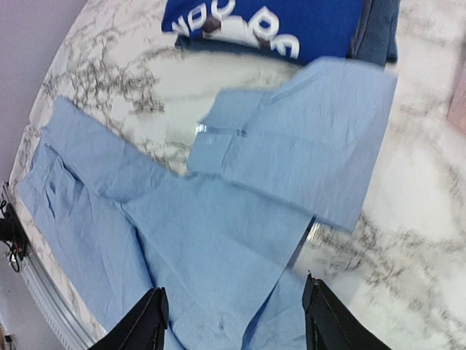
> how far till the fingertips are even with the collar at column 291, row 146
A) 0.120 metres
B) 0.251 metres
A)
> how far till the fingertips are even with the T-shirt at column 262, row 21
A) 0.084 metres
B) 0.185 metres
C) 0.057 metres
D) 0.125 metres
B)
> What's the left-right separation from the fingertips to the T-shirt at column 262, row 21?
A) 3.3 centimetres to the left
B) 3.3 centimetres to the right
B)
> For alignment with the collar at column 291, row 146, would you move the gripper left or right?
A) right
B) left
A)
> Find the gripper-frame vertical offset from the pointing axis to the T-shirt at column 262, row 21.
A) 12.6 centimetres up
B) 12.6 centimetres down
A)
